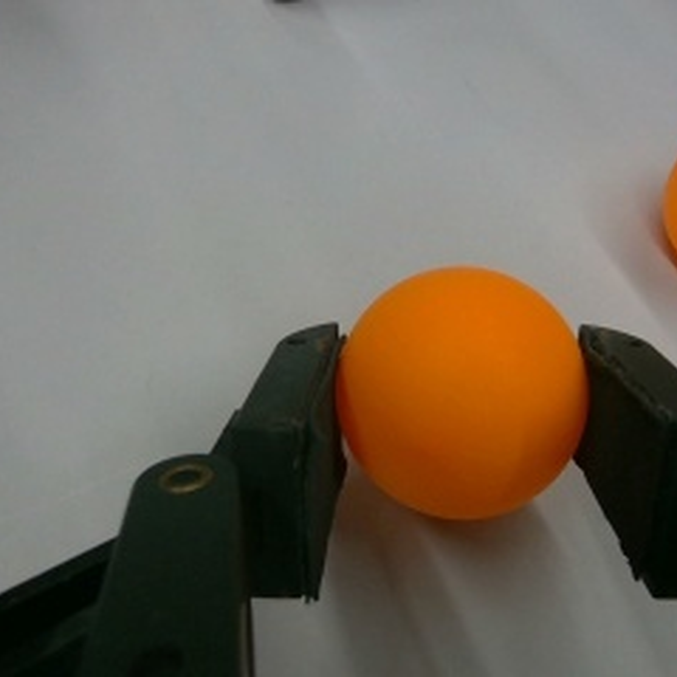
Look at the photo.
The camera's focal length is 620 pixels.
- To centre the orange ball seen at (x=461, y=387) in the frame, would a right or left pan of the camera help?
= right
- Scanning sideways across the image, starting from which edge, left or right, would the orange ball turn up sooner?
= right
